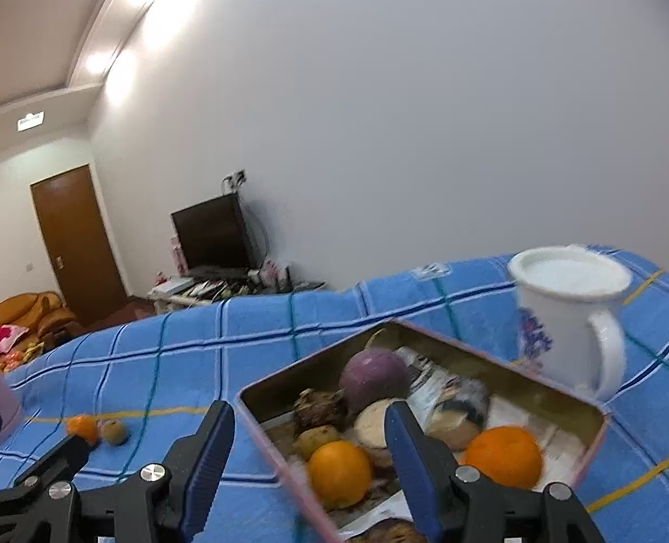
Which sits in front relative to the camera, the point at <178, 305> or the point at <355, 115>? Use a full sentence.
Looking at the point at <178, 305> and the point at <355, 115>, the camera sits closer to the point at <355, 115>.

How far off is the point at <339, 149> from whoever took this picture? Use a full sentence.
The camera sees the point at <339, 149> at a depth of 136 centimetres.

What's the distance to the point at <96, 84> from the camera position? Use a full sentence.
The camera's distance to the point at <96, 84> comes out to 257 centimetres.

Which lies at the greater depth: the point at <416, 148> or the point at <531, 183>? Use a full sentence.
Looking at the point at <416, 148> and the point at <531, 183>, the one further back is the point at <416, 148>.

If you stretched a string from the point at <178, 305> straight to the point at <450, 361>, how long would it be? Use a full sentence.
Measured point to point, the point at <178, 305> and the point at <450, 361> are 214 centimetres apart.

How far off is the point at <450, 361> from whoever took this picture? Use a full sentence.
Along the camera's viewing axis, the point at <450, 361> is 24 centimetres out.

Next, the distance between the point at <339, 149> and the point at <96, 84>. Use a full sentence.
The distance of the point at <339, 149> from the point at <96, 84> is about 331 centimetres.

